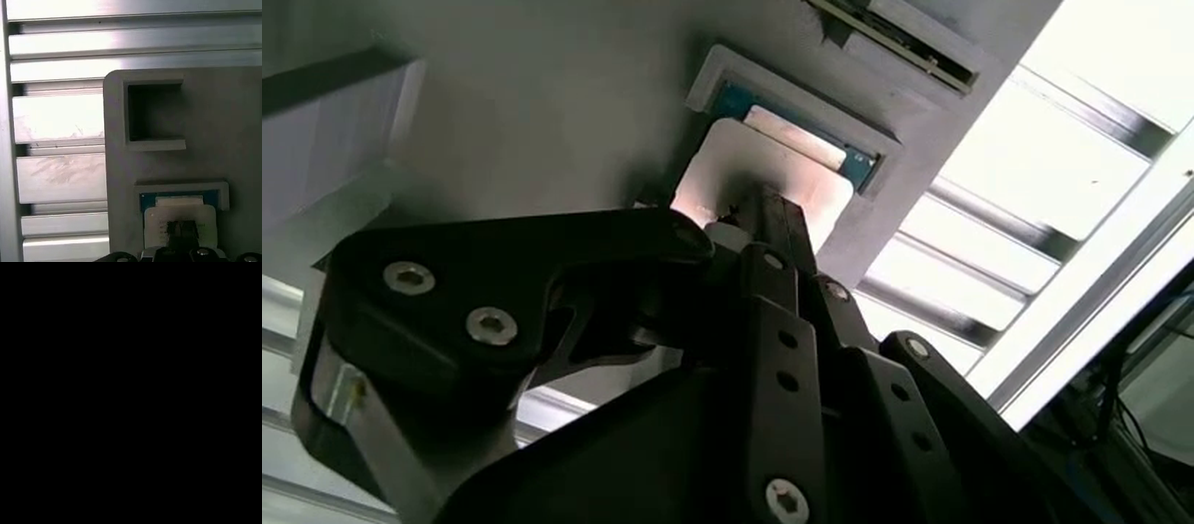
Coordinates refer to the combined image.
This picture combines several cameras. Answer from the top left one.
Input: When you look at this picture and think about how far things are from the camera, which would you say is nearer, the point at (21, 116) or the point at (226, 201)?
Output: The point at (21, 116) and the point at (226, 201) differ in depth, and the closer of them is the point at (226, 201).
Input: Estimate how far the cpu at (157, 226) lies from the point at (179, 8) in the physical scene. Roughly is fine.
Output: The Euclidean distance from the point at (179, 8) to the cpu at (157, 226) measures 137 millimetres.
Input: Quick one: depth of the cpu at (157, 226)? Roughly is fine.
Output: The cpu at (157, 226) is at a depth of 159 millimetres.
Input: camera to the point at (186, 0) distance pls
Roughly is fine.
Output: The point at (186, 0) sits 174 millimetres from the camera.
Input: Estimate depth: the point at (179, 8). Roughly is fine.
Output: The point at (179, 8) lies at roughly 175 millimetres from the camera.
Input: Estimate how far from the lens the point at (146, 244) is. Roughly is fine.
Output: The distance from the camera to the point at (146, 244) comes out to 162 millimetres.
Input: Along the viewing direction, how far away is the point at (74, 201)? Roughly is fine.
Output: The camera is separated from the point at (74, 201) by 190 millimetres.
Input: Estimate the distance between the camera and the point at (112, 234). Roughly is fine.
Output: In this image, the depth of the point at (112, 234) is roughly 179 millimetres.
